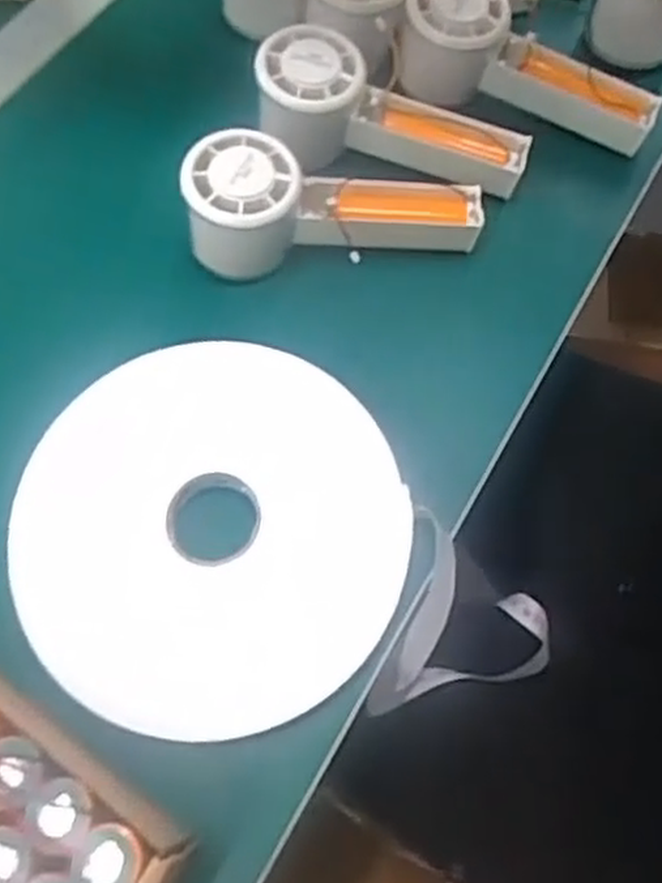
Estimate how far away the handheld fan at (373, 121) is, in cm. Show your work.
Edges: (255, 55), (512, 194)
Real size: about 16.3 cm
Size in pixels = sqrt((512 - 255)^2 + (194 - 55)^2) = 292 px
Focal length: about 860 px
Distance from the camera = focal length * real size / size in pixels = 860 * 16.3 / 292 = 48.0 cm
